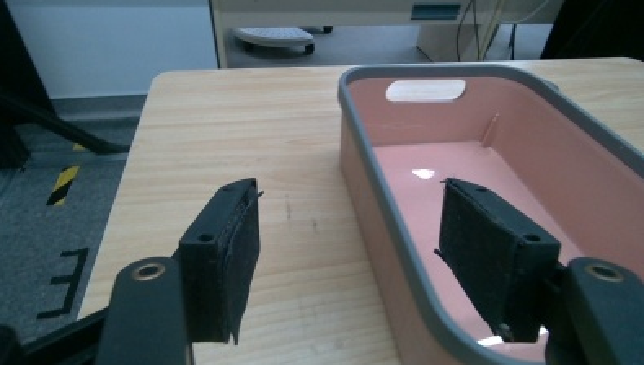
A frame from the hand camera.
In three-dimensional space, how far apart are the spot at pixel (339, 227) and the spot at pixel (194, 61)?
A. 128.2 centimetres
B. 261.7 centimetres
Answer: A. 128.2 centimetres
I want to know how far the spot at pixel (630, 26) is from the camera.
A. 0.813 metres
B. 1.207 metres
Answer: B. 1.207 metres
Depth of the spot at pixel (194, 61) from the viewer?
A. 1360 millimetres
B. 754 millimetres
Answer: A. 1360 millimetres
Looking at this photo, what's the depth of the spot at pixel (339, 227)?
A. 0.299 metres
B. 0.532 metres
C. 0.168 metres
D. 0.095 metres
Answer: A. 0.299 metres
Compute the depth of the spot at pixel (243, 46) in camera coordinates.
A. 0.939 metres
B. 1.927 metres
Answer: B. 1.927 metres
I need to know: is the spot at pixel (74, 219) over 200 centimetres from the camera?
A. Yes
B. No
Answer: B. No
